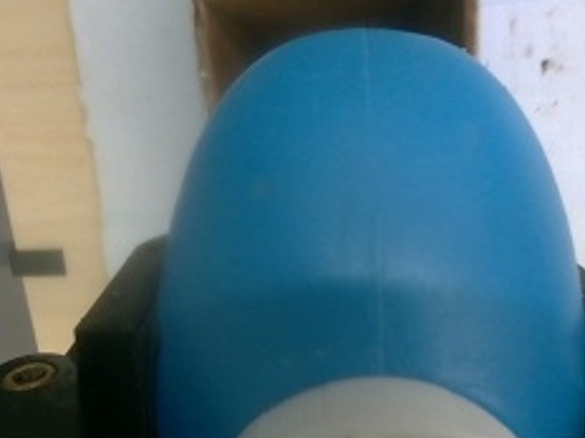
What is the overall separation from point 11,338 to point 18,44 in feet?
3.096

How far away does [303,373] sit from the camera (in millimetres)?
65

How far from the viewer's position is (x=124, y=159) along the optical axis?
15.45 inches

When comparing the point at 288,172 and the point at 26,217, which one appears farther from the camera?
the point at 26,217

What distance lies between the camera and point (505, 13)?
0.343m

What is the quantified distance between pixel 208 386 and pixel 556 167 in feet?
1.139

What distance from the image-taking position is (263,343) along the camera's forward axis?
0.068 meters

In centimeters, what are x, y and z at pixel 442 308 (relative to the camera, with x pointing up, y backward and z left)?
(-1.1, -6.7, -1.8)

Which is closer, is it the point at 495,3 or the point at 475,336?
the point at 475,336

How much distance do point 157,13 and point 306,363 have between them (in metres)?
0.353

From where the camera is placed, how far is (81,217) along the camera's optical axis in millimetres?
411

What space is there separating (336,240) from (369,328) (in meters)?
0.012

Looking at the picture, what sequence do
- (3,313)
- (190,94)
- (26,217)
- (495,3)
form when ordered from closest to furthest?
(495,3), (190,94), (26,217), (3,313)

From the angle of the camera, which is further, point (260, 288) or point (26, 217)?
point (26, 217)

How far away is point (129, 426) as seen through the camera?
73 millimetres

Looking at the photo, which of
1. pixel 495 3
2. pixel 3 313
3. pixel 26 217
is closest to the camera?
pixel 495 3

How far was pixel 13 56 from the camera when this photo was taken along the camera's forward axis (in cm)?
38.6

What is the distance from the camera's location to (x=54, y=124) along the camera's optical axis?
39.5 cm

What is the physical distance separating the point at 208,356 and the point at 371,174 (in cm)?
3.2

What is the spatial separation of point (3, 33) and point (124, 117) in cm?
10.3

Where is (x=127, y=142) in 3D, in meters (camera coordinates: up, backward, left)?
(0.055, -0.389, 0.118)

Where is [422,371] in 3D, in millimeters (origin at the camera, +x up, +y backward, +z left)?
(-18, -64, -15)

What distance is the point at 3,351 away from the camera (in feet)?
3.788
